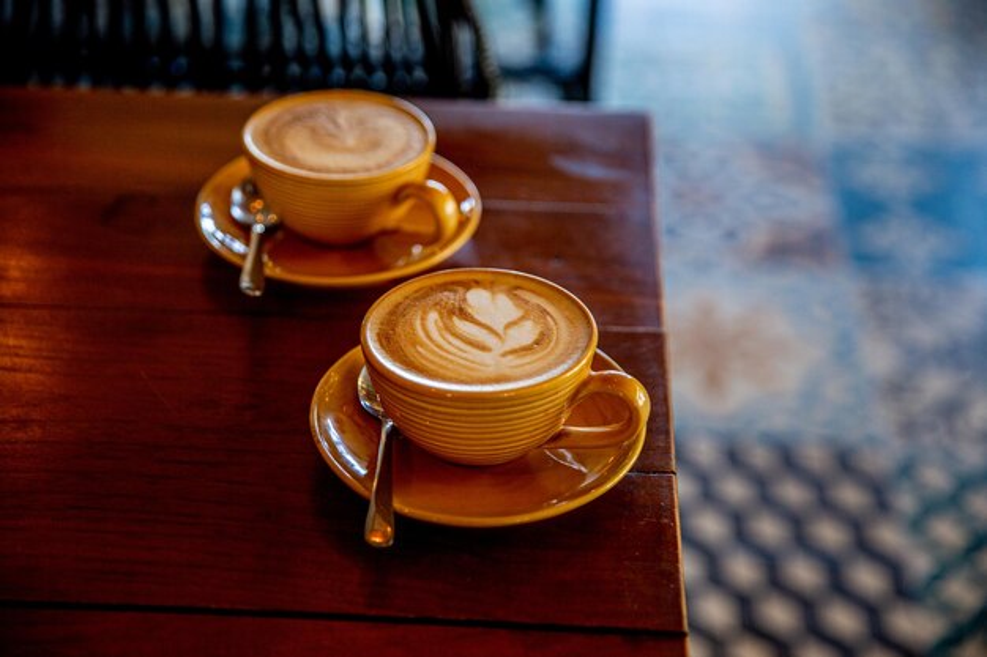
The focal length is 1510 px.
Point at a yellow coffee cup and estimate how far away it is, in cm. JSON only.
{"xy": [491, 364], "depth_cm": 64.6}
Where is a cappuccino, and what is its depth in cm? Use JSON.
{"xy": [481, 331], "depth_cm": 66.7}
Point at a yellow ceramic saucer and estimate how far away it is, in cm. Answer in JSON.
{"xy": [467, 482], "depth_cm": 66.0}
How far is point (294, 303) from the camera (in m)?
0.803
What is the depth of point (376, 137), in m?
0.848
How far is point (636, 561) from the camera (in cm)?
64.9
